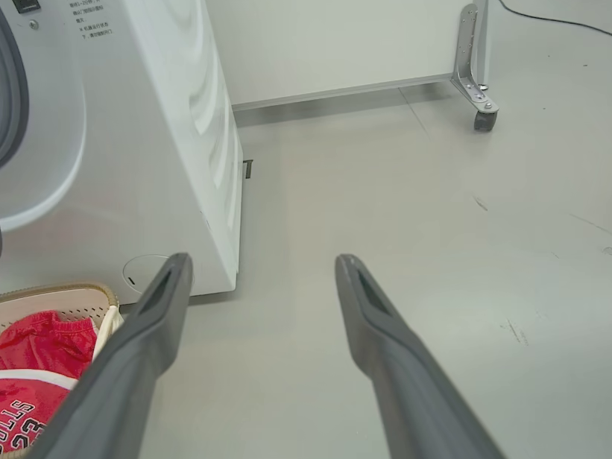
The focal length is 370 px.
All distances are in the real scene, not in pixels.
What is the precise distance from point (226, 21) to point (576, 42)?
104.5 centimetres

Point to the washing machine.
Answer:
(145, 112)

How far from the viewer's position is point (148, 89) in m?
0.33

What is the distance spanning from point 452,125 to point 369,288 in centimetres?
91.5

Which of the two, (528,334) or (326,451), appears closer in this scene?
(326,451)

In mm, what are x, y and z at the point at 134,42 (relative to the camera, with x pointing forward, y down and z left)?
(302, -165, 150)

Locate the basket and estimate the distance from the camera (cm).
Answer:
[21, 298], 45.0 cm

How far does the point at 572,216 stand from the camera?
674 millimetres

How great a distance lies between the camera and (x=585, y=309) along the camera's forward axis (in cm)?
54.4

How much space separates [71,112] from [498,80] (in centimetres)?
106.6

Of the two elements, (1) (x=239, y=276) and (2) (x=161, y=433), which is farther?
(1) (x=239, y=276)

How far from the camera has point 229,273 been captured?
548mm

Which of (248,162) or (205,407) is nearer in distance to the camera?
(205,407)

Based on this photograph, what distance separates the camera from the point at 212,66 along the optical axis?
2.030 ft

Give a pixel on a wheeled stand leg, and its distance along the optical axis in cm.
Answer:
[476, 89], 90.9 cm

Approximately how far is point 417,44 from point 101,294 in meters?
0.86

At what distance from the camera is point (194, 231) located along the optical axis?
0.47 m

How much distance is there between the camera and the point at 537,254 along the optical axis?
0.62 metres

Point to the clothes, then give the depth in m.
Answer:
(24, 380), 0.375 m

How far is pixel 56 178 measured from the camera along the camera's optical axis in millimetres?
399

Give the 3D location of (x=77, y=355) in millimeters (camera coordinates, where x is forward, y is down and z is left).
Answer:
(467, 176, 317)
